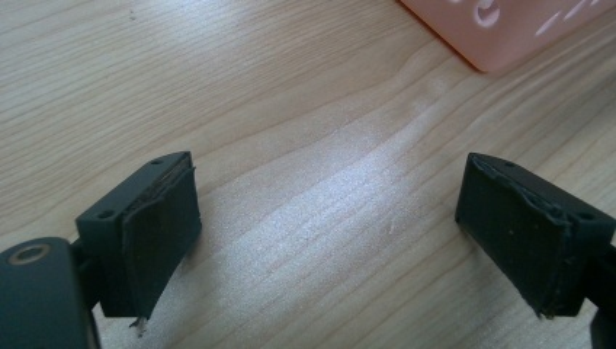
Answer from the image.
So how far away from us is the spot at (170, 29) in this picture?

Maybe 5.4 inches.

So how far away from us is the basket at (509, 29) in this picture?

Maybe 4.3 inches.

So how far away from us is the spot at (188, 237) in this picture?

Maybe 3.5 inches.

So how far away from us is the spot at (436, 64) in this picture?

Maybe 5.2 inches.

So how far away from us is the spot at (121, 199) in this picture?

Maybe 2.6 inches.

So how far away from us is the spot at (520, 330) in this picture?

Maybe 3.7 inches.

